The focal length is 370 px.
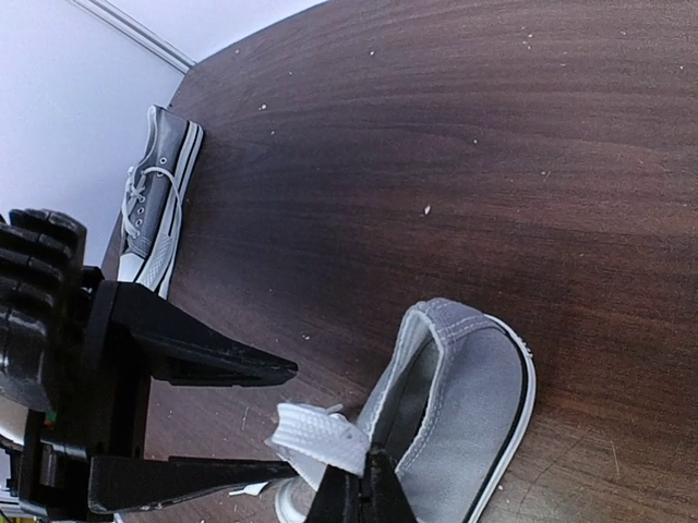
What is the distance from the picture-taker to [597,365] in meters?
0.141

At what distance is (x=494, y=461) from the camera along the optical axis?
141 millimetres

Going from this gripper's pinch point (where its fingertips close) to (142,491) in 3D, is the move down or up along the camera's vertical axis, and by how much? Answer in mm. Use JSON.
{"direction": "down", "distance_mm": 22}

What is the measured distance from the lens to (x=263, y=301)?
277 mm

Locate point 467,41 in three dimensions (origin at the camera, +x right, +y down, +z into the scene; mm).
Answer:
(87, -168, 243)

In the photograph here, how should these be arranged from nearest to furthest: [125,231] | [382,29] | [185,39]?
[382,29] < [125,231] < [185,39]

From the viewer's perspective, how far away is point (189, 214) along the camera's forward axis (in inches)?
15.53

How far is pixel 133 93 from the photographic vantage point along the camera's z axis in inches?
23.56

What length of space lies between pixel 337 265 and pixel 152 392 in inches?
10.40

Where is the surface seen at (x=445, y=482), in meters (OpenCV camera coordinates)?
(0.038, 0.094, 0.133)

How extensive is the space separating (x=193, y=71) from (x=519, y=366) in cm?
71.8

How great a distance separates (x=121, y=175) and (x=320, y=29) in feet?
1.577

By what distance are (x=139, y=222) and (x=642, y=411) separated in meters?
0.462

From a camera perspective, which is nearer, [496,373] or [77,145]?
[496,373]

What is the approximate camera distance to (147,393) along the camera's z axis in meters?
0.152

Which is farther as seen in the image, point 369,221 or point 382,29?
point 382,29

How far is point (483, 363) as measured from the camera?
132 mm

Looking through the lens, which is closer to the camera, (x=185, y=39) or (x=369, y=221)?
(x=369, y=221)

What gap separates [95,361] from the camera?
105mm

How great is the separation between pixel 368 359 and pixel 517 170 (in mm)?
139

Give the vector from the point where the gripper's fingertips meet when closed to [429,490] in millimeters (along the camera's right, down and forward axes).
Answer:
(29, 41, 39)

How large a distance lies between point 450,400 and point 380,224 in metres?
0.131

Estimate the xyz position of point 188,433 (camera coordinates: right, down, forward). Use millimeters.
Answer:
(-150, 157, 286)

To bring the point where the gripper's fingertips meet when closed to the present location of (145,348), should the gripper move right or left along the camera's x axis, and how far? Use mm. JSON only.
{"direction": "left", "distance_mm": 84}

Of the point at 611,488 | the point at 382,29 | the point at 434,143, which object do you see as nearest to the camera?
the point at 611,488

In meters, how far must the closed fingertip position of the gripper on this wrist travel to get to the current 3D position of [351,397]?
0.120

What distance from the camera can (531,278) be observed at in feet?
0.565
